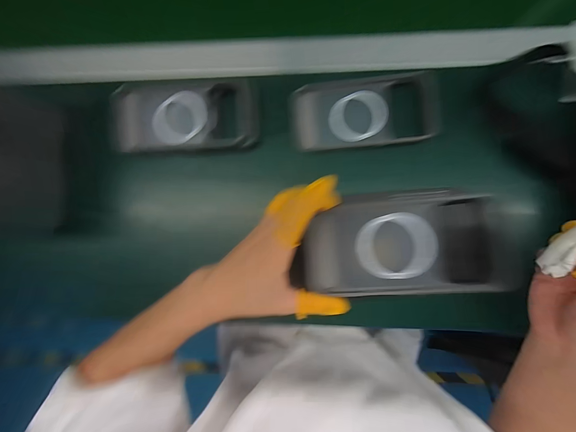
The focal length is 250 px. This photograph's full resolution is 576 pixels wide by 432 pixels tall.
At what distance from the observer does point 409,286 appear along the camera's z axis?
0.21 m

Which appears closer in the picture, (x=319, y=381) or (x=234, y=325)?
(x=319, y=381)

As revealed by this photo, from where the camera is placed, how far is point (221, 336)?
0.967ft

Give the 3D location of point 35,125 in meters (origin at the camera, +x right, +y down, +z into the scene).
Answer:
(-0.285, -0.103, 0.279)

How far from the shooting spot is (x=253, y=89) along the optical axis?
0.920ft

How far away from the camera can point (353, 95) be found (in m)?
0.29

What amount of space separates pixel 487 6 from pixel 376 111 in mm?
789

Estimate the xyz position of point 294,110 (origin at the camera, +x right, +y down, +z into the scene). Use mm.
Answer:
(8, -123, 288)

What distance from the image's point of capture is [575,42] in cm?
27.4

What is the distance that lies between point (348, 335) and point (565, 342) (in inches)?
7.42

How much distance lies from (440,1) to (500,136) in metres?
0.82

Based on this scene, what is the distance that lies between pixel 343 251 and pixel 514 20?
36.62 inches

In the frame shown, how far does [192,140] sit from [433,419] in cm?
35.0

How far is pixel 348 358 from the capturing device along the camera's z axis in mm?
253

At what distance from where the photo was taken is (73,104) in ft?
1.03

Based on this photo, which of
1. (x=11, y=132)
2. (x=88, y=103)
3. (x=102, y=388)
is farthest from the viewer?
(x=88, y=103)

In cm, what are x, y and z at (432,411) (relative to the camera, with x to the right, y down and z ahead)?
(12.1, 16.4, 20.7)

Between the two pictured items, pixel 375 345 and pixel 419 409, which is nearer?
pixel 419 409

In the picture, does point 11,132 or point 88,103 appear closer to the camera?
point 11,132

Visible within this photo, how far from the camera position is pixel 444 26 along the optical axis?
2.671 ft

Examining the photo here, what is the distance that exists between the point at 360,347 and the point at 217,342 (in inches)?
6.41

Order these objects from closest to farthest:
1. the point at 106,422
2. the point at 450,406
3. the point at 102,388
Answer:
the point at 106,422 < the point at 102,388 < the point at 450,406

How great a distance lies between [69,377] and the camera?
0.709 feet
